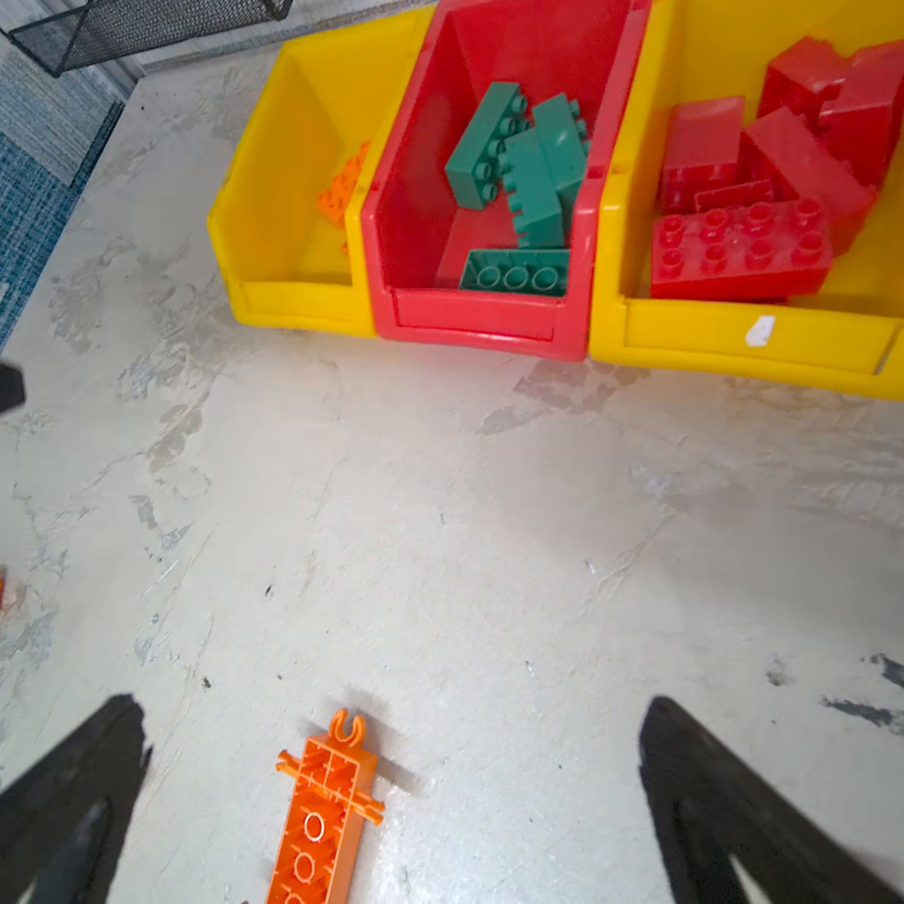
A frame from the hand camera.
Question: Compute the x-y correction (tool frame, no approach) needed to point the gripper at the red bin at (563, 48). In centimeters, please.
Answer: Right: 10.1 cm / up: 14.6 cm

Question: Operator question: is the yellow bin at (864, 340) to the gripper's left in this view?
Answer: Nope

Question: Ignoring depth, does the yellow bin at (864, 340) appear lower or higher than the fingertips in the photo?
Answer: Higher

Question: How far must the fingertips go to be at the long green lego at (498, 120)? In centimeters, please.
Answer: Approximately 32.3 cm

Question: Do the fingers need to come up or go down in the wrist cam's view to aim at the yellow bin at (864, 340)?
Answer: Up

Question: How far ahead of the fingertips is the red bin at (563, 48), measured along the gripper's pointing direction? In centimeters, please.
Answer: Approximately 29.0 cm

